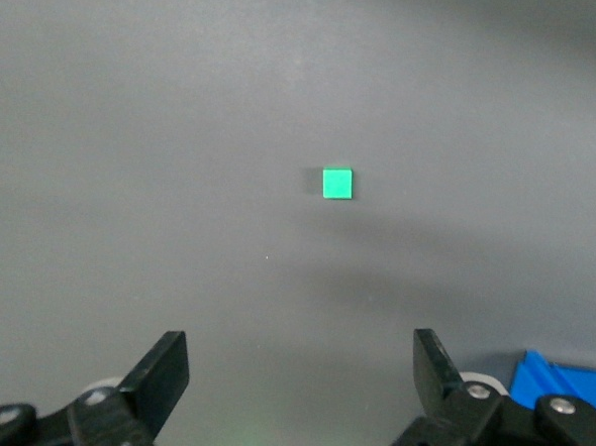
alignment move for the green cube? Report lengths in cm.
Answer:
Right 2.5 cm / up 6.9 cm
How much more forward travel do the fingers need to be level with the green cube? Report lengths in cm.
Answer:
35.2 cm
